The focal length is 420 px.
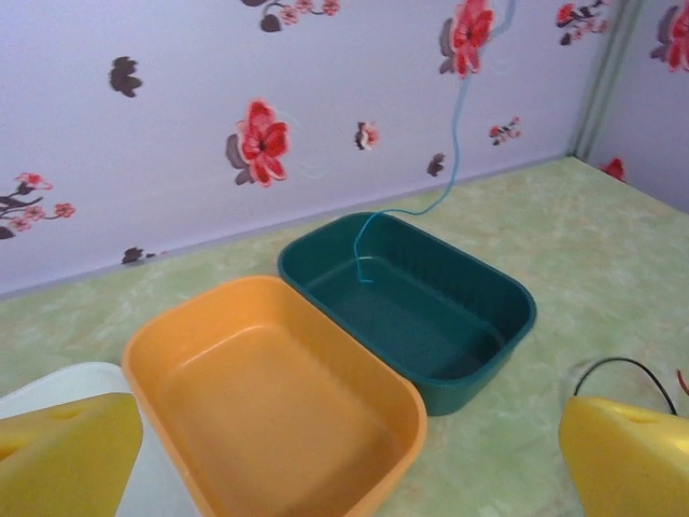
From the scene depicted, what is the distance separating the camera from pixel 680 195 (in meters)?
0.676

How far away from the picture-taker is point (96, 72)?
1.487 feet

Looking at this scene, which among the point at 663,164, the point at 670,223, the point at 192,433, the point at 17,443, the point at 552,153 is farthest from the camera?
the point at 552,153

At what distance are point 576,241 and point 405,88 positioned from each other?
31.8 cm

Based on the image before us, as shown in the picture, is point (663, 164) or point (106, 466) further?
point (663, 164)

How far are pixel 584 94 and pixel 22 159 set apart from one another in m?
0.851

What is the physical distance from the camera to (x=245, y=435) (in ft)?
1.166

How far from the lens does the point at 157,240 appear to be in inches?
22.99

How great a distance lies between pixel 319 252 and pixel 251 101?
8.46 inches

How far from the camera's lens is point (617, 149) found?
749mm

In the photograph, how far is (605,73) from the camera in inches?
27.84

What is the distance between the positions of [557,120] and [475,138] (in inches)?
7.00

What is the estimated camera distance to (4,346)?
448 mm

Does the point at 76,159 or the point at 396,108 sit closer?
the point at 76,159

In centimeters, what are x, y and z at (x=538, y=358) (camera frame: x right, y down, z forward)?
(19.3, 9.9, 41.7)

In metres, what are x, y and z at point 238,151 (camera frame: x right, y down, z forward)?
(-0.141, -0.142, 0.561)

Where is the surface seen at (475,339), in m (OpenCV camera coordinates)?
(0.133, 0.083, 0.431)

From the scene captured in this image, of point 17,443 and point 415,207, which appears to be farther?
point 415,207

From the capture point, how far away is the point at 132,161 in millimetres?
516

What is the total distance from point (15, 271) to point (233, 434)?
39.2cm

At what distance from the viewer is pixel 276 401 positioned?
38.1cm

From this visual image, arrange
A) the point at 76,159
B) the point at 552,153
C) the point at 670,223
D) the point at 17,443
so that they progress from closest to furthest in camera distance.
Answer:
the point at 17,443
the point at 76,159
the point at 670,223
the point at 552,153

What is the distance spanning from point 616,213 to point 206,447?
24.38 inches
